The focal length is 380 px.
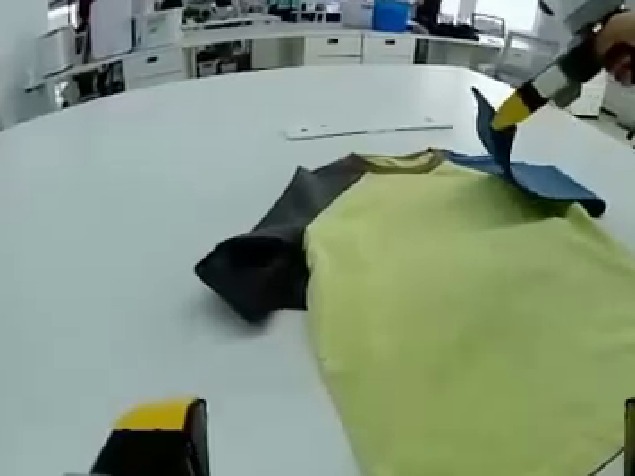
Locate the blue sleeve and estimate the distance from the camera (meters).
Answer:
(539, 174), 0.474 meters

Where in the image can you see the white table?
[38, 237]

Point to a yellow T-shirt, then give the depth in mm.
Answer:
(487, 326), 262 mm

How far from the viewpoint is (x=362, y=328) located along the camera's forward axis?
272 mm

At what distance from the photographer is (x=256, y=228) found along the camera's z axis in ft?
1.274

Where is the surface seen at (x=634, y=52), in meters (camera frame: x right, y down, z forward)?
(0.254, -0.165, 0.206)

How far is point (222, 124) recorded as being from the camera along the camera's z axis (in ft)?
2.179

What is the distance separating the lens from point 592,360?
0.220m

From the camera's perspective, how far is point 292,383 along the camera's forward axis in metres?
0.242

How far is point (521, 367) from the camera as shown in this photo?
0.228 meters

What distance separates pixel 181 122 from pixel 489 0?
605.0 cm

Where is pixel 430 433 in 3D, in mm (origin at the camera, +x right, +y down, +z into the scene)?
(63, 120, 200)

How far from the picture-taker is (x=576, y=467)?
159 millimetres

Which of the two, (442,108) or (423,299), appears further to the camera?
(442,108)

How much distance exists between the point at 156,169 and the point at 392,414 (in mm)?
474

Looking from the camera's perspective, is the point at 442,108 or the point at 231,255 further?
the point at 442,108

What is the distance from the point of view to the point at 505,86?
3.195ft

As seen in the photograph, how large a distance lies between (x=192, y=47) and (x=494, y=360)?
7.882 feet

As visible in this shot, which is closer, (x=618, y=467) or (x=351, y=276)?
(x=618, y=467)

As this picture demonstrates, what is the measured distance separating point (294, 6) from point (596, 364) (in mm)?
5936
